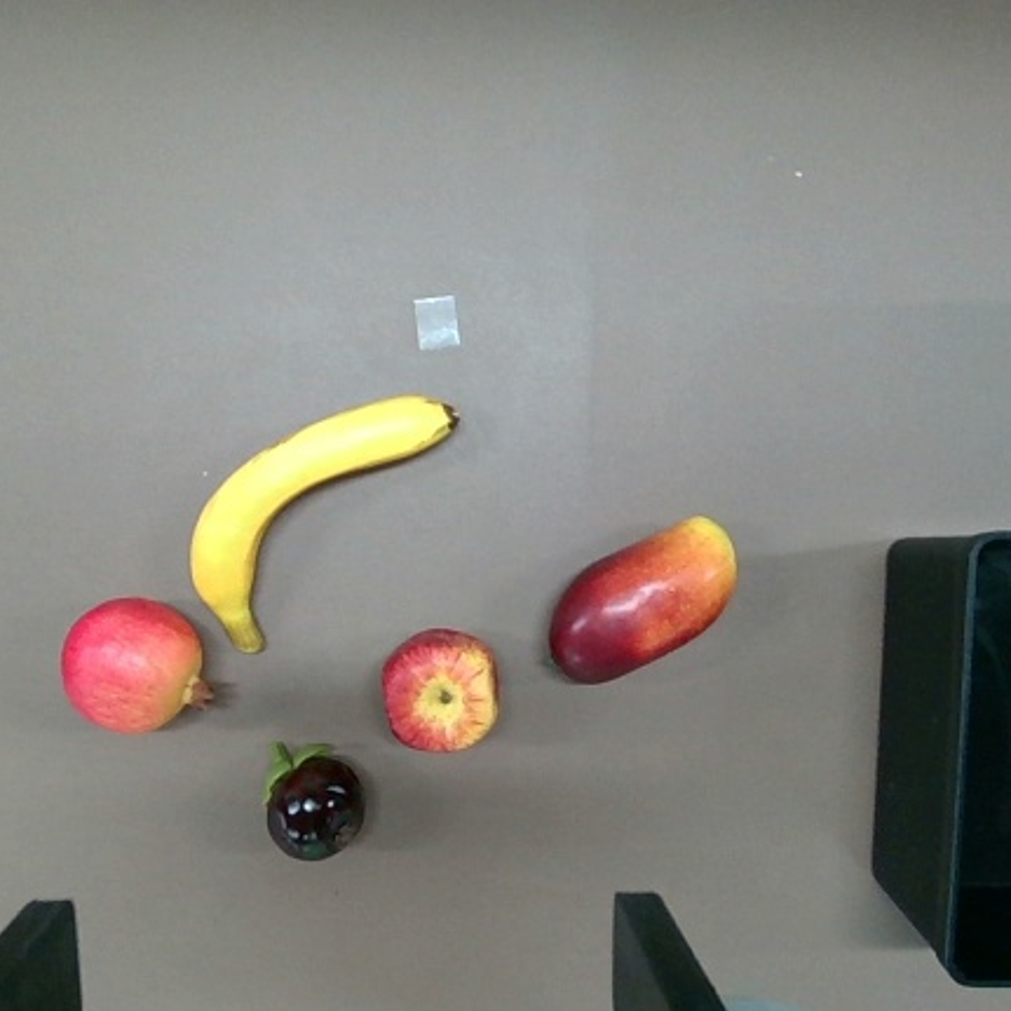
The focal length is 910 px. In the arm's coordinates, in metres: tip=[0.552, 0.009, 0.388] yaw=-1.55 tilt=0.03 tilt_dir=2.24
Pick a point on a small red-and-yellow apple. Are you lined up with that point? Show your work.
Small red-and-yellow apple: pixel (442, 690)
Where the gripper would land: (408, 605)
Offset right in the image: about 0.019 m
Offset up in the image: about -0.038 m
Image right, in the arm's axes = (cos(yaw), sin(yaw)) = (cos(-1.55), sin(-1.55)) = (0.021, -1.000)
Image up, in the arm's axes = (-sin(yaw), cos(yaw)) = (1.000, 0.021)
Move = offset right * image right + offset up * image up = 0.019 * (0.021, -1.000) + (-0.038) * (1.000, 0.021) = (-0.038, -0.020) m
Goal = tip + move = (0.552, 0.009) + (-0.038, -0.020) = (0.514, -0.011) m
Length of the move = sqrt((-0.038)^2 + (-0.020)^2) = 0.043 m
Lined up (within 0.02 m)? 0.043 >= 0.02, so no
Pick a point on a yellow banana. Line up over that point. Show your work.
Yellow banana: pixel (296, 482)
Where the gripper would land: (408, 605)
Offset right in the image: about -0.062 m
Offset up in the image: about 0.076 m
Image right, in the arm's axes = (cos(yaw), sin(yaw)) = (cos(-1.55), sin(-1.55)) = (0.021, -1.000)
Image up, in the arm's axes = (-sin(yaw), cos(yaw)) = (1.000, 0.021)
Move = offset right * image right + offset up * image up = -0.062 * (0.021, -1.000) + 0.076 * (1.000, 0.021) = (0.075, 0.064) m
Goal = tip + move = (0.552, 0.009) + (0.075, 0.064) = (0.627, 0.073) m
Length of the move = sqrt(0.075^2 + 0.064^2) = 0.099 m
Lined up already (within 0.02 m)? 0.099 >= 0.02, so no
